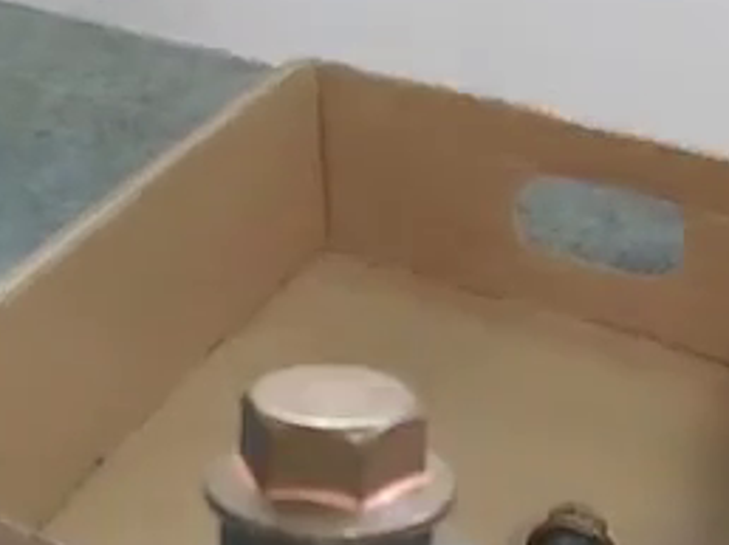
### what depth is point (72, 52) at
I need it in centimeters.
Around 56.0 cm.

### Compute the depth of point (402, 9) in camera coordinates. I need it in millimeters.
It's roughly 481 mm from the lens.

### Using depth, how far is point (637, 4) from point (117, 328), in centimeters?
Best guess: 21.4 cm.

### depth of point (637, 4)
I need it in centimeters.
43.3 cm, roughly.

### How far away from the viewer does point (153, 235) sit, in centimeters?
Its depth is about 33.3 cm.

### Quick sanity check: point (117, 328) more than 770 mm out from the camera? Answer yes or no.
no

